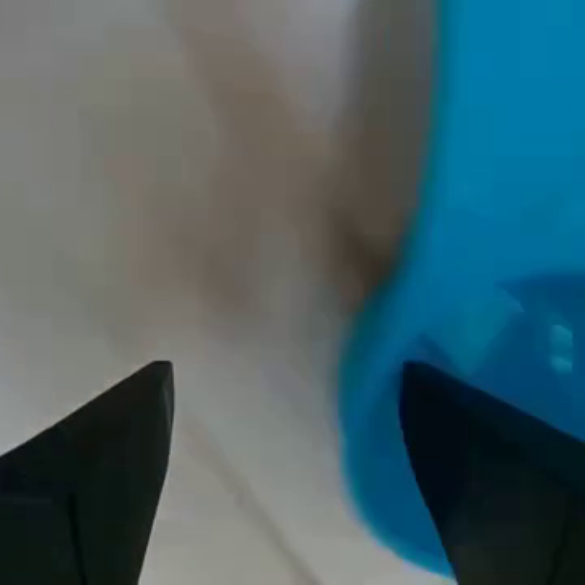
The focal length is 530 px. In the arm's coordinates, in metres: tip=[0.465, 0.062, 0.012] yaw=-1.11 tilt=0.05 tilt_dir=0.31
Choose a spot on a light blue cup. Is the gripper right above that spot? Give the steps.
Light blue cup: pixel (543, 309)
Where the gripper would land: (285, 349)
Offset right in the picture ≈ 0.059 m
Offset up in the picture ≈ 0.010 m
Picture right, in the arm's axes = (cos(yaw), sin(yaw)) = (cos(-1.11), sin(-1.11)) = (0.445, -0.896)
Picture up, in the arm's axes = (-sin(yaw), cos(yaw)) = (0.896, 0.445)
Move = offset right × picture right + offset up × picture up = 0.059 × (0.445, -0.896) + 0.010 × (0.896, 0.445) = (0.035, -0.048) m
New position = tip + move = (0.465, 0.062) + (0.035, -0.048) = (0.500, 0.014) m
Distance to move = √(0.035² + (-0.048)²) = 0.059 m
Lined up (within 0.02 m)? 0.059 ≥ 0.02, so no
